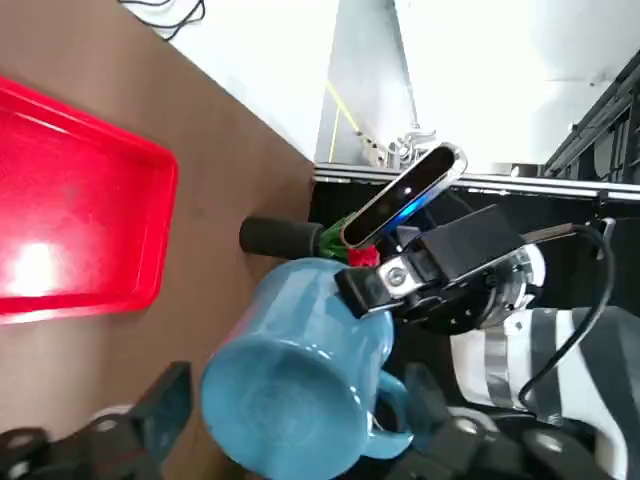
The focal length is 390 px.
Operator: What is the depth gap between the gripper fingertips and the blue mug at (289, 380), along the approach direction only in cm? Reply in plain English.
Robot: 1.5 centimetres.
Operator: lateral offset of the blue mug at (289, 380) from the gripper fingers in cm? Reply in plain English.
Robot: Roughly 0.6 centimetres left for the blue mug at (289, 380).
